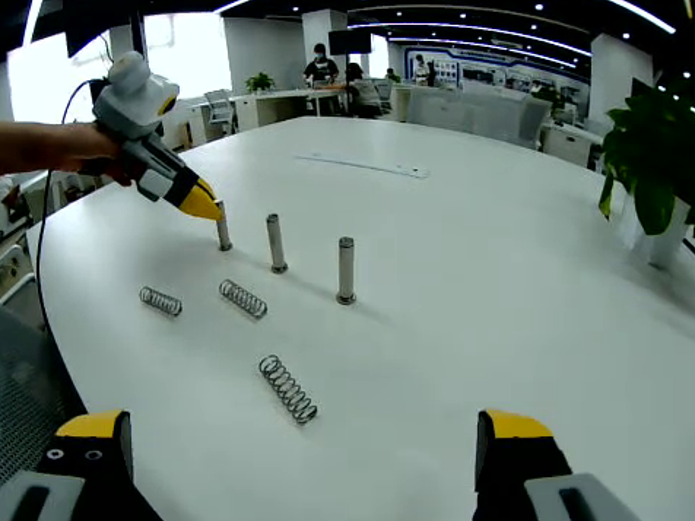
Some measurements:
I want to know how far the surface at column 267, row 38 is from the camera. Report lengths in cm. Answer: 461.7 cm
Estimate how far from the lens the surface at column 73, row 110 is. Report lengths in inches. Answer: 97.1 in
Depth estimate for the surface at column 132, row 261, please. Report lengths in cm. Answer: 31.6 cm
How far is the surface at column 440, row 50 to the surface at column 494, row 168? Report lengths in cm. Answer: 703.3 cm
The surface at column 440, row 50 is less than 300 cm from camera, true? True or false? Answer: False
